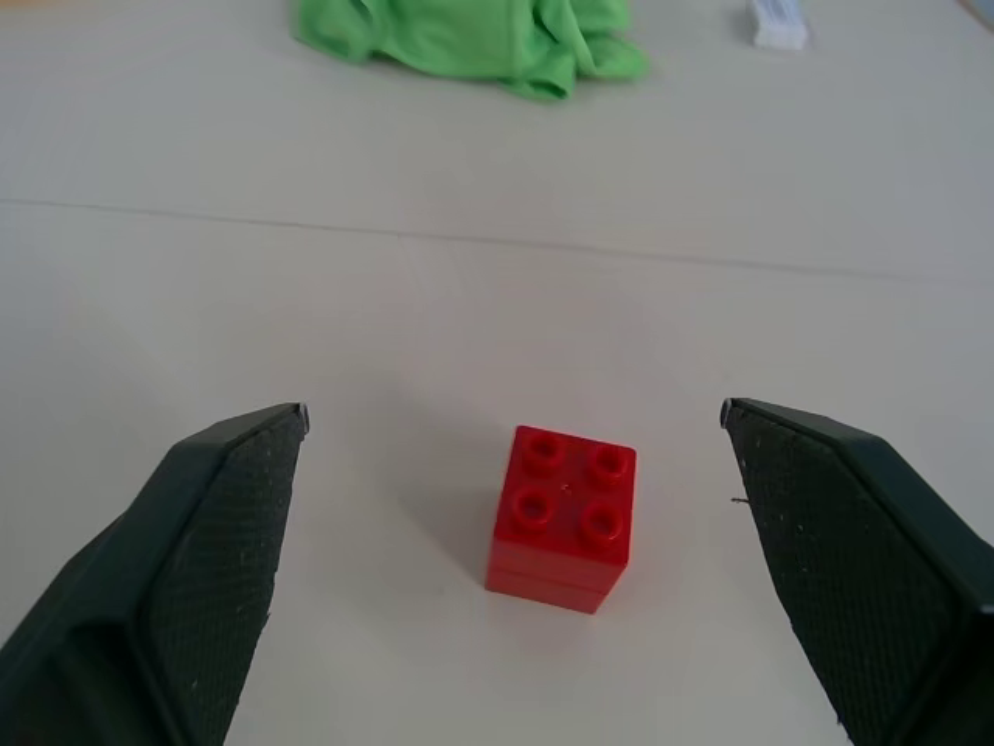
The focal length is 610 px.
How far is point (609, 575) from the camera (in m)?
0.150
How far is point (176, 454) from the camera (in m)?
0.074
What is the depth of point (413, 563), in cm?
17.7
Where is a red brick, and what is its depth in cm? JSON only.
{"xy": [563, 519], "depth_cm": 15.3}
